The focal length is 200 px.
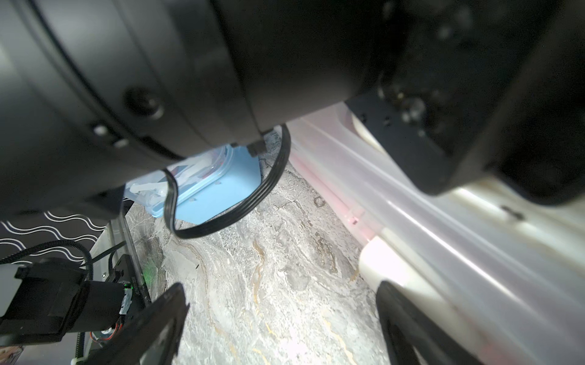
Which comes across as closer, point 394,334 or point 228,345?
point 394,334

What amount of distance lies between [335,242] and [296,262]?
4.7 centimetres

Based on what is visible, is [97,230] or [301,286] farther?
[97,230]

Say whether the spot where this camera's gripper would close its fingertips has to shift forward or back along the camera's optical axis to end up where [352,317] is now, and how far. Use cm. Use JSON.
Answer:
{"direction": "forward", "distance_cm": 7.5}

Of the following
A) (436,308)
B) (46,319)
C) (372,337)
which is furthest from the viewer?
(46,319)

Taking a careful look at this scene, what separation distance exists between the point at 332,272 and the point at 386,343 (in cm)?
10.1

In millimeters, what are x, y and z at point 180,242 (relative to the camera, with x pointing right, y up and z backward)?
(-171, -96, -336)

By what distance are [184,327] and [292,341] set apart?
157 millimetres

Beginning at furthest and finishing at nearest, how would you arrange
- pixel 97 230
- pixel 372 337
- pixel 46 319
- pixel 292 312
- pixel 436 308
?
pixel 97 230
pixel 46 319
pixel 292 312
pixel 372 337
pixel 436 308

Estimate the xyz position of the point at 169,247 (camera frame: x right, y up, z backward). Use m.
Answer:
(-0.197, -0.107, -0.349)

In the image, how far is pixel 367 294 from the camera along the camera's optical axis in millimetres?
170

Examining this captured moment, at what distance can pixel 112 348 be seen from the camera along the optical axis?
5.9 centimetres

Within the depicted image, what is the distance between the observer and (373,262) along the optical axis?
10.8 cm

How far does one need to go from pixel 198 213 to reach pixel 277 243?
130 millimetres

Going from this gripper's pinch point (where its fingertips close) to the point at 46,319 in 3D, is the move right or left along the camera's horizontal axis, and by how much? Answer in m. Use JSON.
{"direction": "left", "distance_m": 0.303}

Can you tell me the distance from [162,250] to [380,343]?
35.0 centimetres

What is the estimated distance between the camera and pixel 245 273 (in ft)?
0.800

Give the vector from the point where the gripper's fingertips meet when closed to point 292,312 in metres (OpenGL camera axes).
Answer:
(0.006, -0.068, -0.102)

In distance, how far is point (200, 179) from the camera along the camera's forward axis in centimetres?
24.3

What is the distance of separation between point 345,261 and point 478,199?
0.454ft

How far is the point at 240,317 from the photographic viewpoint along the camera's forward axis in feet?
0.730

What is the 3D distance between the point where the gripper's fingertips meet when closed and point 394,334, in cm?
4.8

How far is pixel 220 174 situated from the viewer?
0.239m

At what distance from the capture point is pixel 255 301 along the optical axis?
22.2 cm

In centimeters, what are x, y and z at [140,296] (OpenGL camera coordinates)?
(-23.2, -17.6, -33.0)

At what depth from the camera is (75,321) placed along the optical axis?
0.926ft

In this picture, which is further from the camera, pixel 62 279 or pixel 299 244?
pixel 62 279
